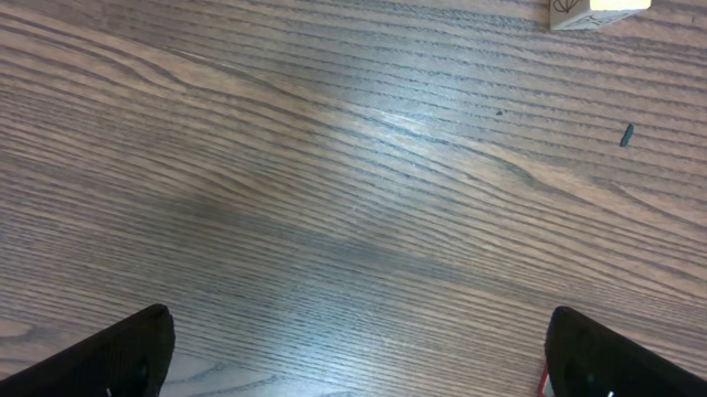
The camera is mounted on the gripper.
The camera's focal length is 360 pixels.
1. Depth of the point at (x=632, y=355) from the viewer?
Around 6.6 centimeters.
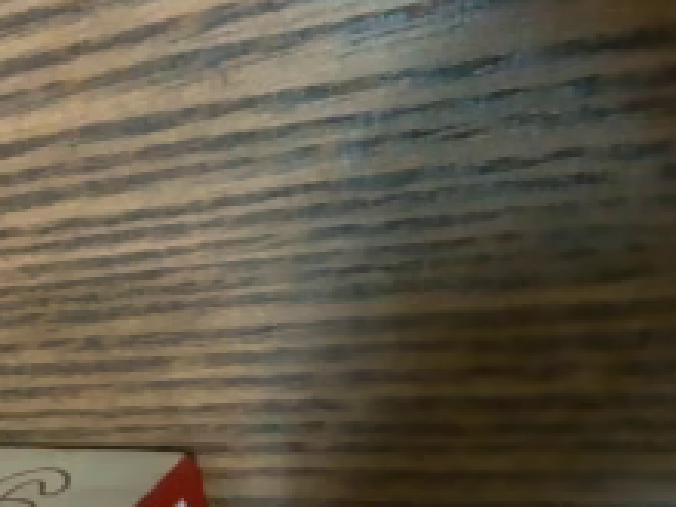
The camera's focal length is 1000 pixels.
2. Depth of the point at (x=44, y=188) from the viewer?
Around 10.4 centimeters.
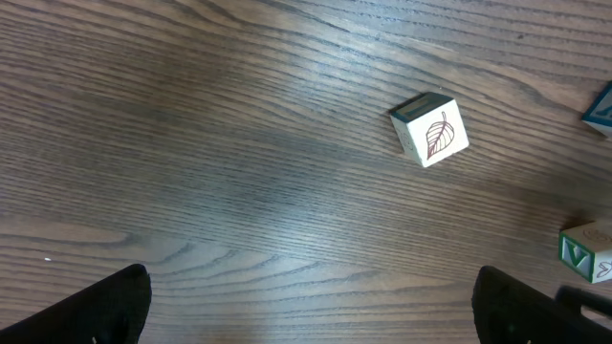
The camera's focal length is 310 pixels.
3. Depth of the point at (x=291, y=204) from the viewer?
Around 21.7 centimeters.
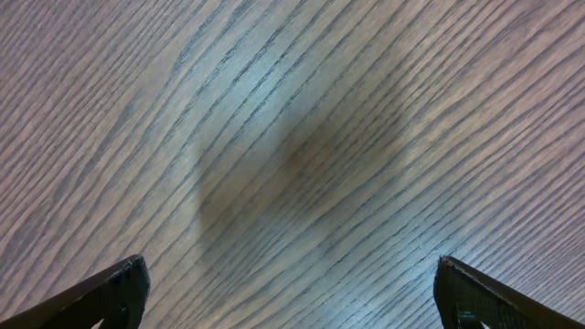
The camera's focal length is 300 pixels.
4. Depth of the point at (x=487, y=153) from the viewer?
Around 16.5 centimeters.
